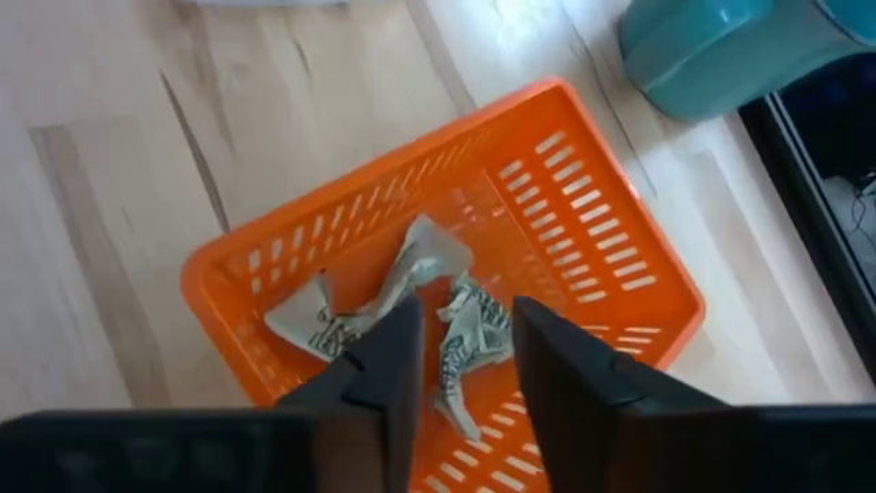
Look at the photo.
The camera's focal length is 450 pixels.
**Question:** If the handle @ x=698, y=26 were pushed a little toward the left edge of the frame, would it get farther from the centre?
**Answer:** No

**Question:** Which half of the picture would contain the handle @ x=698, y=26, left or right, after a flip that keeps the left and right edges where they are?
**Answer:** Right

